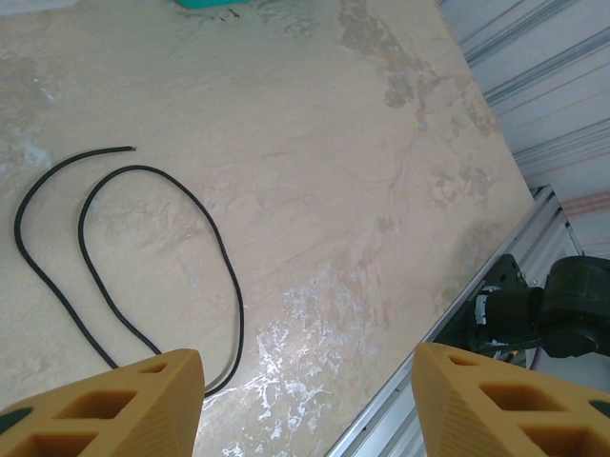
Along the camera's optical axis, how much farther is pixel 530,268 than pixel 247,401? -> 257 mm
From pixel 114,42, how far is pixel 106,153? -> 91 mm
Quick one: depth of pixel 423,69? -> 496 mm
Find which of pixel 106,153 and pixel 257,66 lies farther from the camera. -> pixel 257,66
What's the camera's distance to pixel 574,99? -> 549 mm
What's the distance to pixel 114,42 from the camera position? -> 280 mm
Say how far pixel 247,401 is from pixel 574,99. -> 615 mm
